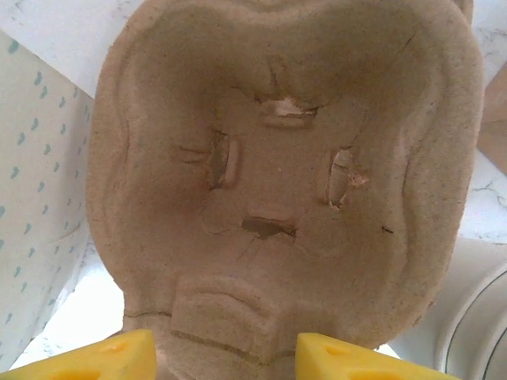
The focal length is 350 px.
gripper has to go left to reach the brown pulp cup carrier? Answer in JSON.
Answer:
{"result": false}
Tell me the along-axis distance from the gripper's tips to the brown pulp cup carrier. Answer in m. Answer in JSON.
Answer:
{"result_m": 0.055}
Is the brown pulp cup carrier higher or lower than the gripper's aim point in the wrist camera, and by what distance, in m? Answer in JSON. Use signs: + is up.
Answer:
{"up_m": 0.041}
